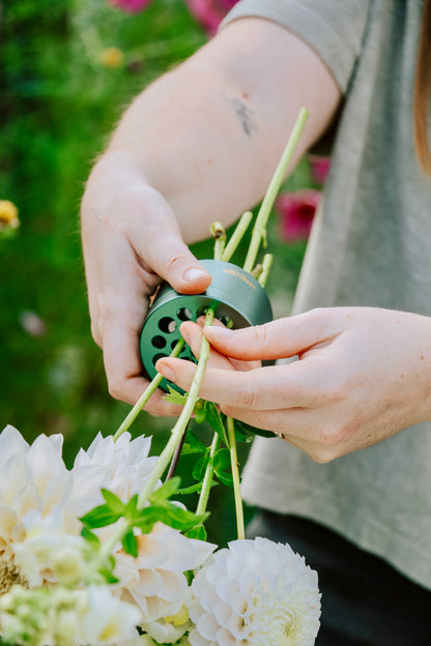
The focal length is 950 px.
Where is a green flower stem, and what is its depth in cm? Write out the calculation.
Pixel: (179, 421)
Opposite edges: (142, 506), (212, 310)
Size in pixels = sqrt((212 - 142)^2 + (506 - 310)^2) = 208 px
True size ≈ 8.7 cm
Distance = focal length * true size / size in pixels = 950 * 8.7 / 208 = 39.7 cm
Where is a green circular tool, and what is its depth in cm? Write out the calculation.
Pixel: (182, 307)
Opposite edges: (140, 345), (257, 282)
Size in pixels = sqrt((257 - 140)^2 + (345 - 282)^2) = 133 px
True size ≈ 7.1 cm
Distance = focal length * true size / size in pixels = 950 * 7.1 / 133 = 50.7 cm
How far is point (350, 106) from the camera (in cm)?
75.8
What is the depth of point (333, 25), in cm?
71.5
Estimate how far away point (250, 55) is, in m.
0.693
